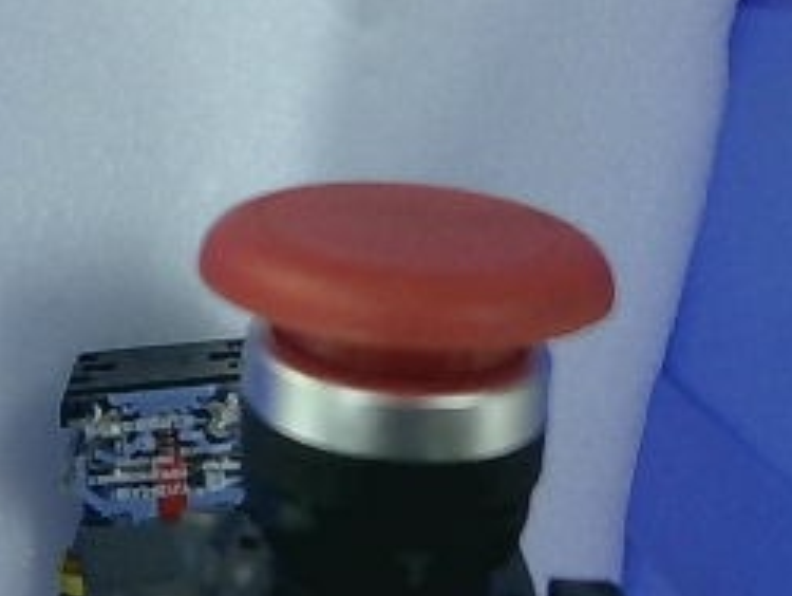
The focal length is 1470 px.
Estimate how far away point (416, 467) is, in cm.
14.1
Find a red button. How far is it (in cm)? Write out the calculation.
Location: (381, 280)
Opposite edges: (210, 285), (613, 285)
Apparent size = 613 - 210 = 403 px
Actual size ≈ 4.2 cm
Depth = focal length · actual size / apparent size = 1470 · 4.2 / 403 = 15.3 cm
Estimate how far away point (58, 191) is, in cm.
29.3
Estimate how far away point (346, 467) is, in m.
0.14
